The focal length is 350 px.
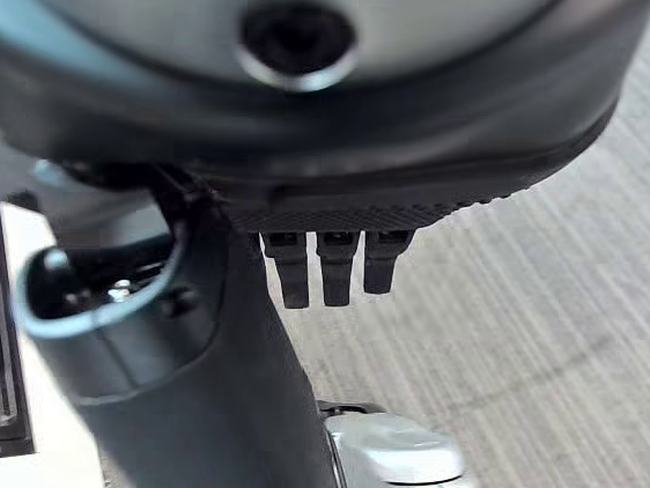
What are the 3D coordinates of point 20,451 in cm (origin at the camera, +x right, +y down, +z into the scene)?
(-32.7, 22.3, 35.6)

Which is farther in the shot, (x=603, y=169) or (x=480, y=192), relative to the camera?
(x=603, y=169)

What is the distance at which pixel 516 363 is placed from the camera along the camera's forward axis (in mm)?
559

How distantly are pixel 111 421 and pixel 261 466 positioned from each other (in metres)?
0.039

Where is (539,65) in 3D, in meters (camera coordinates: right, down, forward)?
(0.028, -0.023, 0.047)

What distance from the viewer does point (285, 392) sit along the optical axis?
0.084m

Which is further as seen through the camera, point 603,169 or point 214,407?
point 603,169

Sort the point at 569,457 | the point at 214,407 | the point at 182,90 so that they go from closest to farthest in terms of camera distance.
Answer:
the point at 182,90 → the point at 214,407 → the point at 569,457

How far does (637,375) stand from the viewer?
1.747 feet

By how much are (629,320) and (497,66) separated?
0.701 meters

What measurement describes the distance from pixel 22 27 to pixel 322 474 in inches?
4.80

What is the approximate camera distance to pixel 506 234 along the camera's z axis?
0.621 meters

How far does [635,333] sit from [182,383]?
71.9 centimetres

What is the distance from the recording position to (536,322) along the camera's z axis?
22.57 inches

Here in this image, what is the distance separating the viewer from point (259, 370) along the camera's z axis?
0.243 feet

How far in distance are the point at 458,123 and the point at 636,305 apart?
709mm

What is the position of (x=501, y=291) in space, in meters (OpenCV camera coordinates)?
(0.300, 0.082, 0.594)

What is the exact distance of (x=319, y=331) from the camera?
621mm

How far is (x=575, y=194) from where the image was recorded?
62.3 centimetres

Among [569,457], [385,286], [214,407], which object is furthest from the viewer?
[569,457]

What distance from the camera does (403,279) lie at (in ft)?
2.050

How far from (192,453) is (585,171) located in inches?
30.20

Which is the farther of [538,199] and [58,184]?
[538,199]
